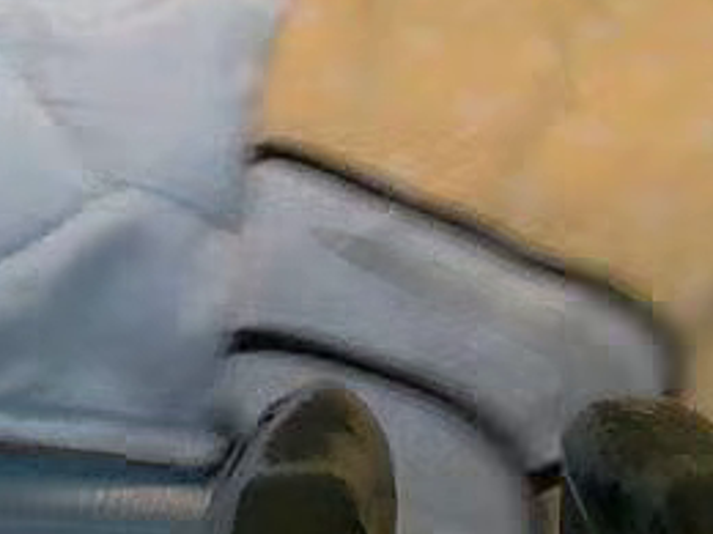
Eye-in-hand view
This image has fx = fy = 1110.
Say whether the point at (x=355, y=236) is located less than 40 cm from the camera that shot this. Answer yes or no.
yes
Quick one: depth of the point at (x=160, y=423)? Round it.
roughly 28 cm
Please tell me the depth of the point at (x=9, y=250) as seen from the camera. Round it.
roughly 27 cm
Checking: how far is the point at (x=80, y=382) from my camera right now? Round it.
roughly 27 cm
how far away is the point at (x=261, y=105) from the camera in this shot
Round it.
roughly 30 cm
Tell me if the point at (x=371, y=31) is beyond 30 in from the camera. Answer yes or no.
no
